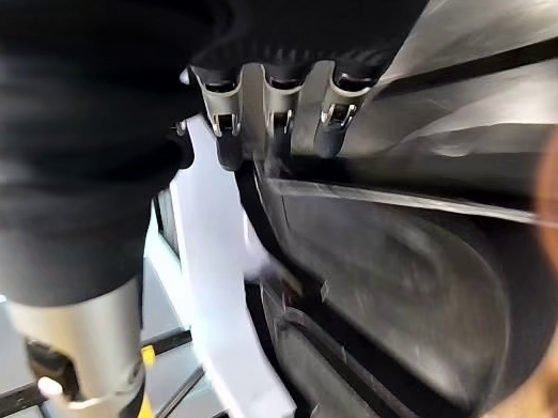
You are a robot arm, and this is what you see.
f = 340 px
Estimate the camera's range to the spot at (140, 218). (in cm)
That's 6.6cm.
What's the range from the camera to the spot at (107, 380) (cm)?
7.5cm, roughly.
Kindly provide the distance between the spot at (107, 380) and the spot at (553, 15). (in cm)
Best guess: 19.9cm.
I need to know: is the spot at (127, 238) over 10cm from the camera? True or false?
false
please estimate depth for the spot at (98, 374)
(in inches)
It's about 2.9in away.
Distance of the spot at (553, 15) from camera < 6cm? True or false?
false
